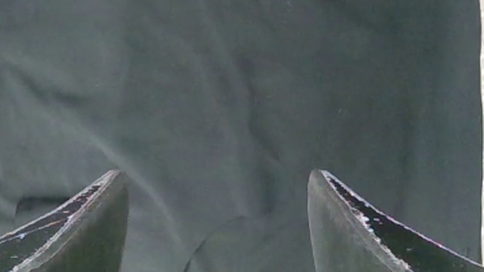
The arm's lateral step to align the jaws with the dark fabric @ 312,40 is 1.3 inches right.
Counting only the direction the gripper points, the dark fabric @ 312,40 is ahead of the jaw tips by 2.1 inches.
